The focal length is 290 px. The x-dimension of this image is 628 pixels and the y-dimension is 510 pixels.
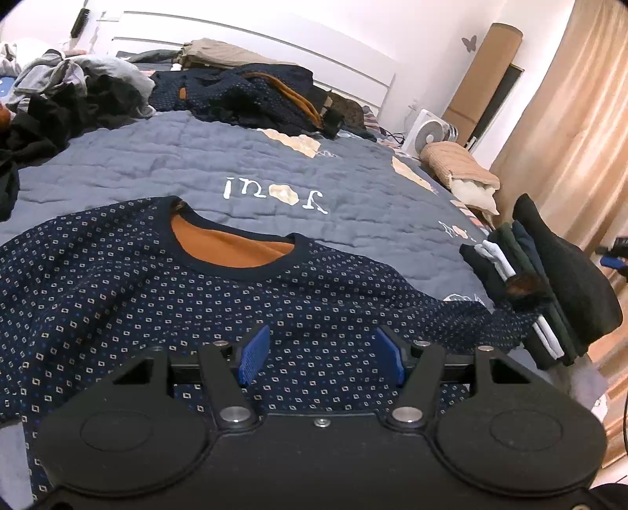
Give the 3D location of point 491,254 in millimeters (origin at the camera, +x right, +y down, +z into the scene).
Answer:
(374, -9, 571)

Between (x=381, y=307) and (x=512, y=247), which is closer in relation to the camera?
(x=381, y=307)

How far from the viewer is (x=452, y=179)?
1.474 m

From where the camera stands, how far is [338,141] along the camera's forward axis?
1025mm

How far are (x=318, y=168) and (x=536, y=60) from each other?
1.888m

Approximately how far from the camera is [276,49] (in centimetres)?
132.1

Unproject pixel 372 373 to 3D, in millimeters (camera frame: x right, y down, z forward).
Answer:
(49, 113, 270)

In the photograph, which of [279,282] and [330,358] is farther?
[279,282]

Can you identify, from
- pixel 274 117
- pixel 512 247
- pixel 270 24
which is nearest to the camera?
pixel 512 247

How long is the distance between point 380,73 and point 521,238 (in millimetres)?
1584

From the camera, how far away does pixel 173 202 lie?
13.11 inches

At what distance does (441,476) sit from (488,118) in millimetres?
2189

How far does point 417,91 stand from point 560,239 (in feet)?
5.691

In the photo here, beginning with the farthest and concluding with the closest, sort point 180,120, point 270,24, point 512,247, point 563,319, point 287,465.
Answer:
point 270,24 → point 180,120 → point 512,247 → point 563,319 → point 287,465

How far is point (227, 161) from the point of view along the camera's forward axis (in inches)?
20.27

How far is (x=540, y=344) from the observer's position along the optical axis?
430 mm

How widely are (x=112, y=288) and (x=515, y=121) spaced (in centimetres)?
207.4

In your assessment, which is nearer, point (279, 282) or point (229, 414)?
point (229, 414)

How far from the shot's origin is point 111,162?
14.22 inches

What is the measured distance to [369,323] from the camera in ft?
1.085

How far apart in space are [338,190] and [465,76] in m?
1.858

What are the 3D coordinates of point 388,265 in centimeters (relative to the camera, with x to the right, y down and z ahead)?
(10.0, 1.0, 43.6)

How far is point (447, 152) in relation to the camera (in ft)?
5.243
